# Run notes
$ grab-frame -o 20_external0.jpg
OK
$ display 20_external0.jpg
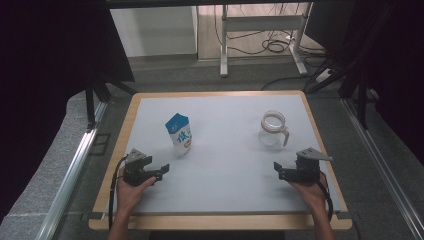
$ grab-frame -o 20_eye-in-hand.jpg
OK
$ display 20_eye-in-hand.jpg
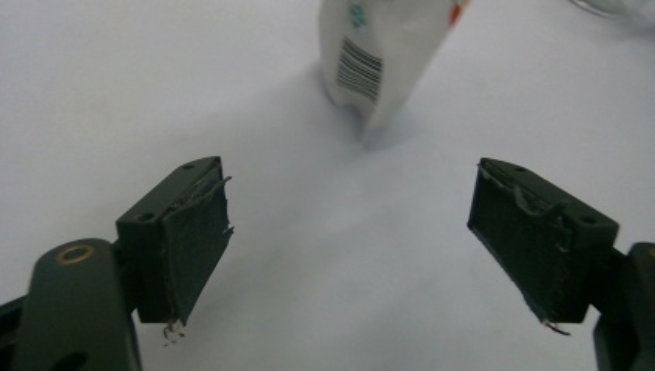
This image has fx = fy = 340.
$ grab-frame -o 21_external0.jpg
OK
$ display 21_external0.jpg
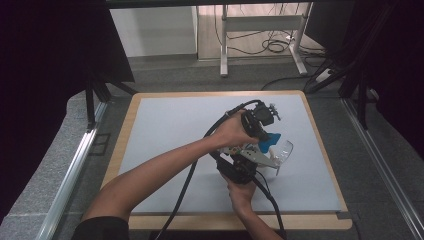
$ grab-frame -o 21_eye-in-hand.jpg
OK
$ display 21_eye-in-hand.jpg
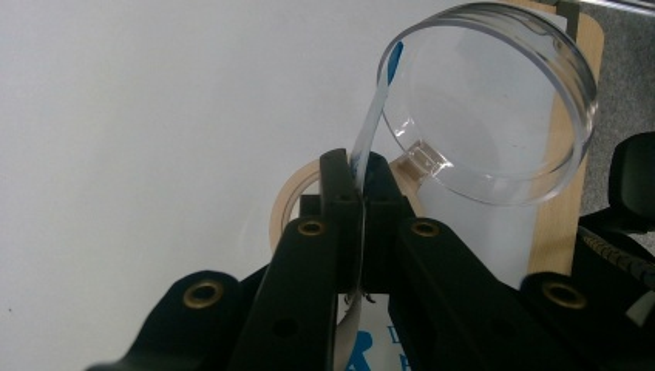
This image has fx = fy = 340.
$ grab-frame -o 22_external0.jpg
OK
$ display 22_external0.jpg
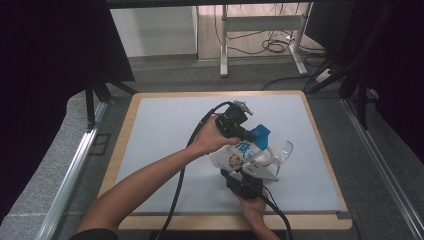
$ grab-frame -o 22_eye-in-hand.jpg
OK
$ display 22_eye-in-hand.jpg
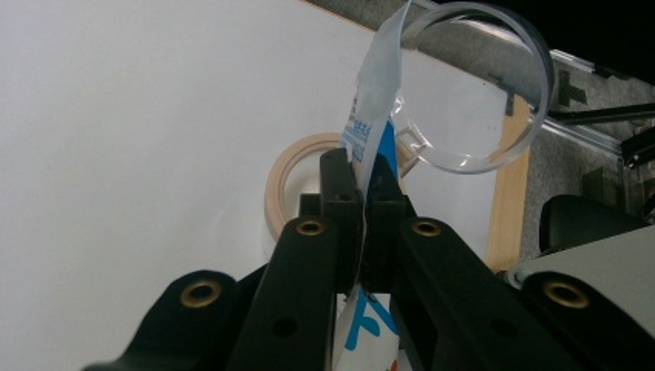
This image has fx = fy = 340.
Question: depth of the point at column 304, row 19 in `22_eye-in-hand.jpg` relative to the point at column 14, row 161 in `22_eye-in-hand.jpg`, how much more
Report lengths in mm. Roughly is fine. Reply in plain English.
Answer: The point at column 304, row 19 in `22_eye-in-hand.jpg` is 113 mm farther back.

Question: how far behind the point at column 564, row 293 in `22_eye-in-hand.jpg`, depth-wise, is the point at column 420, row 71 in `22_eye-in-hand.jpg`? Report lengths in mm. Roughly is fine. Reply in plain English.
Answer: Around 108 mm, I think.

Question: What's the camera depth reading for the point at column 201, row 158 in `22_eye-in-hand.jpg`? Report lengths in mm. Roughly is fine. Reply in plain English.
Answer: Depth: 277 mm.

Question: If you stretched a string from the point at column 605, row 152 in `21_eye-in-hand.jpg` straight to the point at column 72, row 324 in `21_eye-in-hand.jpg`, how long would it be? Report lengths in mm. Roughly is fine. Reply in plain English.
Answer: My estimate is 1320 mm.

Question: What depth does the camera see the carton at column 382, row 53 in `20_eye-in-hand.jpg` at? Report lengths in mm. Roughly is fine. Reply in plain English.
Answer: Roughly 136 mm from the viewpoint.

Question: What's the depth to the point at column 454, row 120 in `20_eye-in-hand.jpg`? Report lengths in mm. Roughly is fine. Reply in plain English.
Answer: Approximately 196 mm.

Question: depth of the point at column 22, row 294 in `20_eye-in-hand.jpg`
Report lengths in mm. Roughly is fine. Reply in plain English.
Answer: Estimated at 108 mm.

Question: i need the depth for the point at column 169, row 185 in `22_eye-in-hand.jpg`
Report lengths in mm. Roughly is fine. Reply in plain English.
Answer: Maybe 262 mm.

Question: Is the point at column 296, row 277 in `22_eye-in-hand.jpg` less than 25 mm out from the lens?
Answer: nope

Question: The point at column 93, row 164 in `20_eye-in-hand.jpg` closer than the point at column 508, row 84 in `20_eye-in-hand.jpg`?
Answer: yep

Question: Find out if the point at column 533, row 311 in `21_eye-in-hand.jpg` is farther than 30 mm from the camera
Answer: yep

